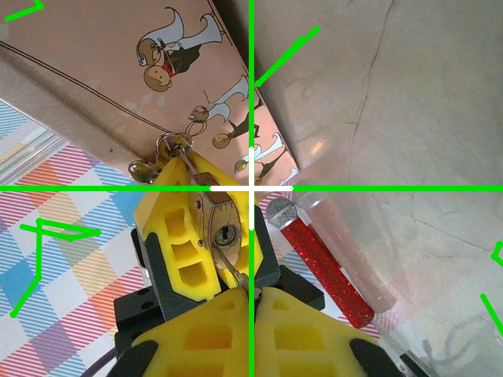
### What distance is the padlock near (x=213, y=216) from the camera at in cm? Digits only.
11.4

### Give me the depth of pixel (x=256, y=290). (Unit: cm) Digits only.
8.7

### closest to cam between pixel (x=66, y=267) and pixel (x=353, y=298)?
pixel (x=353, y=298)

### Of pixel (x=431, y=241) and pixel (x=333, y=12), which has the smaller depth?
pixel (x=333, y=12)

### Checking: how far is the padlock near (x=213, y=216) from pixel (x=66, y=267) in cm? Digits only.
77.9

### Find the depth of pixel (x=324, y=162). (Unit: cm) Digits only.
17.2

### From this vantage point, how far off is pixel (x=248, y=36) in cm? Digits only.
14.9

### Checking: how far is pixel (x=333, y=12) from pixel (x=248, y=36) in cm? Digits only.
8.4

